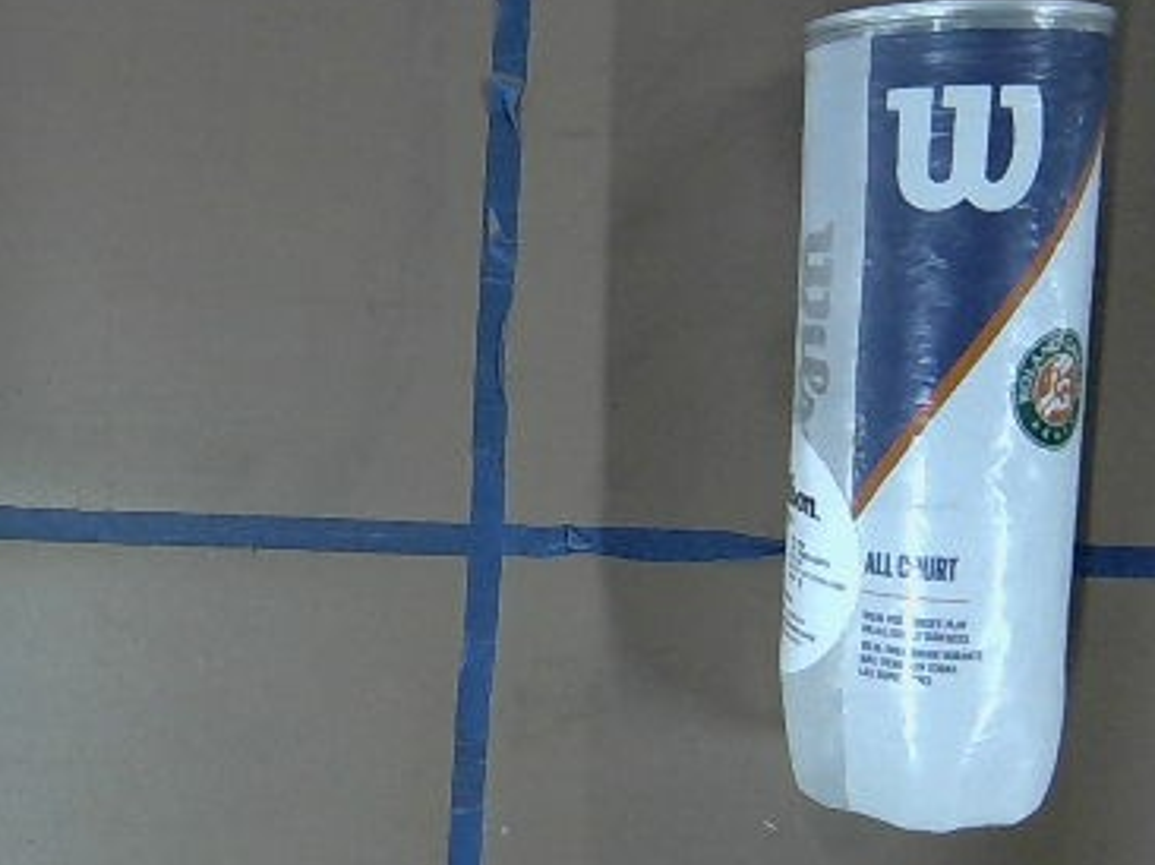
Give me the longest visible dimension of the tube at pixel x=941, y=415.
approx. 0.213 metres
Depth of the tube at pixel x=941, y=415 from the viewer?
approx. 0.369 metres
